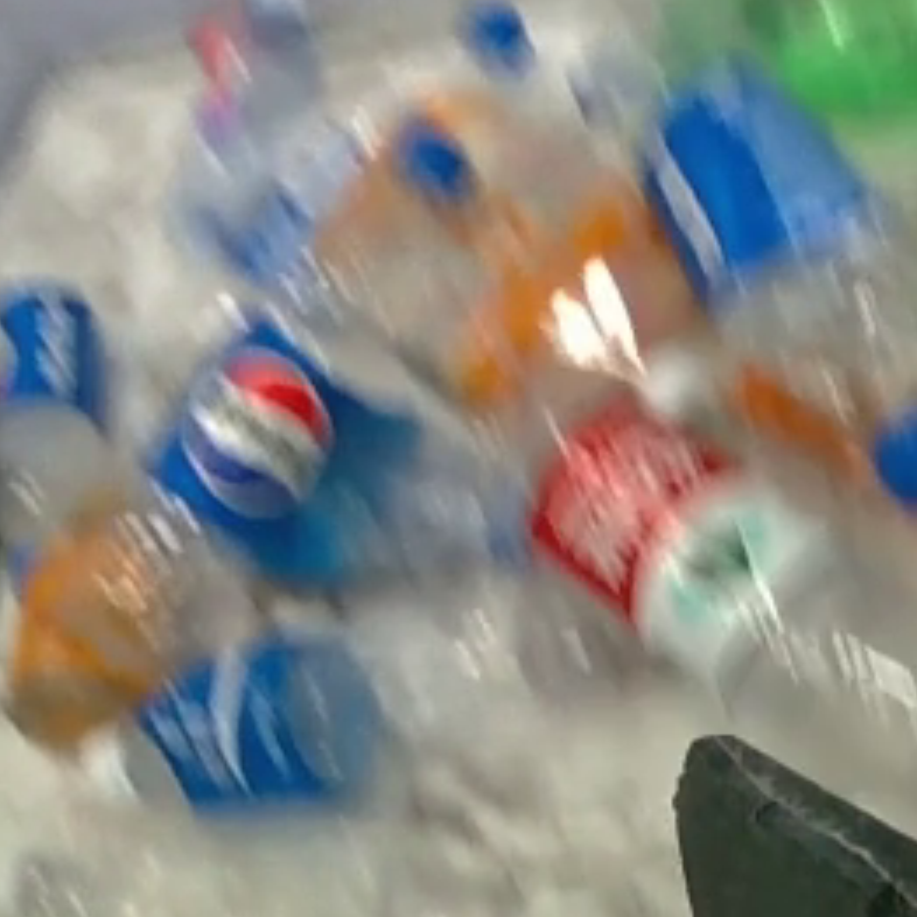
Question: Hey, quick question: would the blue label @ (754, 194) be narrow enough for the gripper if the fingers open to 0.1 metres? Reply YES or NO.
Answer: YES

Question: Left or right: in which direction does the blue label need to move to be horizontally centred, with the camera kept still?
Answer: left

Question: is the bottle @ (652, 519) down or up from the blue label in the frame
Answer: down

